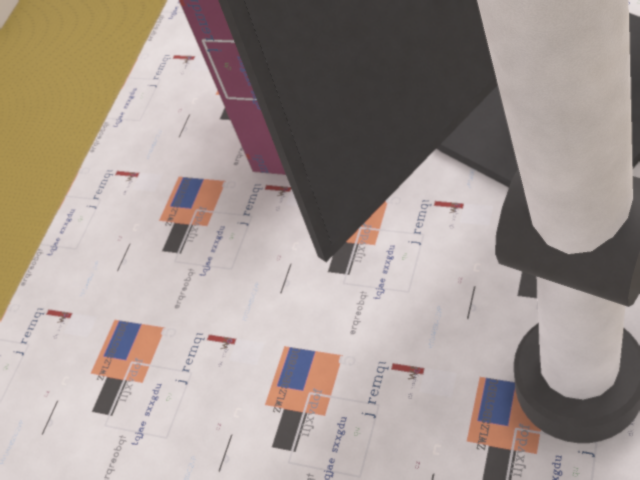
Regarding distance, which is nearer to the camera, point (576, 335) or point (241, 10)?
point (241, 10)

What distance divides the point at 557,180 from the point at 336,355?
343mm

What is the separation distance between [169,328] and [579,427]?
337 mm

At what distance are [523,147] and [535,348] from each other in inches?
11.07

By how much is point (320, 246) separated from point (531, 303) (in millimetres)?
190

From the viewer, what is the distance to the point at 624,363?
61.7cm

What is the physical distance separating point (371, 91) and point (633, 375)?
10.17 inches

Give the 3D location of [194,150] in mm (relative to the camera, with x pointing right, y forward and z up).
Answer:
(-119, 868, 85)

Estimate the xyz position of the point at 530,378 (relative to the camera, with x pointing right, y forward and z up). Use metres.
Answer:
(0.144, 0.626, -0.095)

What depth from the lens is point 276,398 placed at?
69.8cm

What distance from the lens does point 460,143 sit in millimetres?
790

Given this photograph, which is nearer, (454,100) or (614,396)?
(614,396)

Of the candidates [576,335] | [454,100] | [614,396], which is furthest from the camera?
[454,100]

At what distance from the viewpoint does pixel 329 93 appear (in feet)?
1.752

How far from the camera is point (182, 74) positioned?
3.064 ft

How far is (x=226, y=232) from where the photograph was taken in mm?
802

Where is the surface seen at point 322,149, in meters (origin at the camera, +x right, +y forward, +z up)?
(0.002, 0.556, 0.055)

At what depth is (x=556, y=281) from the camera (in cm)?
49.2

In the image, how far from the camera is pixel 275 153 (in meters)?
0.802

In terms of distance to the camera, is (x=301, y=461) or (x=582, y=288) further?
(x=301, y=461)

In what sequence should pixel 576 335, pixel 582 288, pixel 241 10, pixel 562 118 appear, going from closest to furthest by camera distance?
pixel 562 118
pixel 241 10
pixel 582 288
pixel 576 335

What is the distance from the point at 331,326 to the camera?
28.52 inches

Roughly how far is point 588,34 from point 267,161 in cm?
52.4
